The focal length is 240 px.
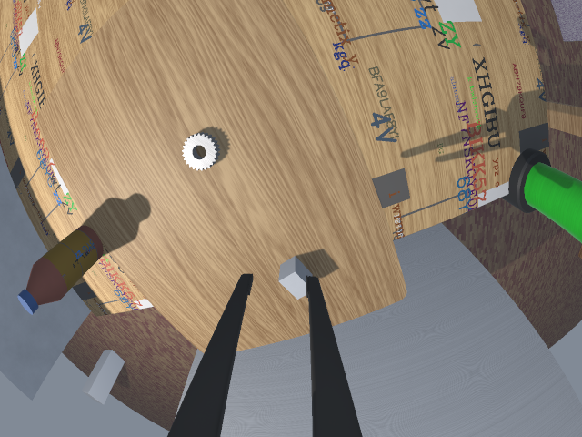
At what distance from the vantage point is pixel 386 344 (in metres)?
0.477

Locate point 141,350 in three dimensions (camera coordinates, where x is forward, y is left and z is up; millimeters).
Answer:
(1748, 1397, -1227)

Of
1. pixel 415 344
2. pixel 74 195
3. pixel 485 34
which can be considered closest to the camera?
pixel 485 34

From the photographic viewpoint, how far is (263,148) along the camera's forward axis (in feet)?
0.755

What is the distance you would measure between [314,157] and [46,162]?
1.303 feet

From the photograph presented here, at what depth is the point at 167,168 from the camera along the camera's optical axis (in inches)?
9.43

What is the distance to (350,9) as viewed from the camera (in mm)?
166

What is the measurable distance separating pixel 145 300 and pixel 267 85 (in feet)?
1.185

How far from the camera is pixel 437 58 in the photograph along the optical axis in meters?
0.180

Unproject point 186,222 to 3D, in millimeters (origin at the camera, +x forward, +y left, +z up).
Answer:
(267, 122, -5)

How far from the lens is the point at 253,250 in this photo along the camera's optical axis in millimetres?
281

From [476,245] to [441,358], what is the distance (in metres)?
1.135

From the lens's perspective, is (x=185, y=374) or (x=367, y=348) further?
(x=185, y=374)

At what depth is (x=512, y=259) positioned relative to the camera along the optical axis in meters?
1.220

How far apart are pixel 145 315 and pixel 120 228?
1650mm

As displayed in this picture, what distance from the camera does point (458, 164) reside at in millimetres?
228

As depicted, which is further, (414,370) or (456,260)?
(456,260)
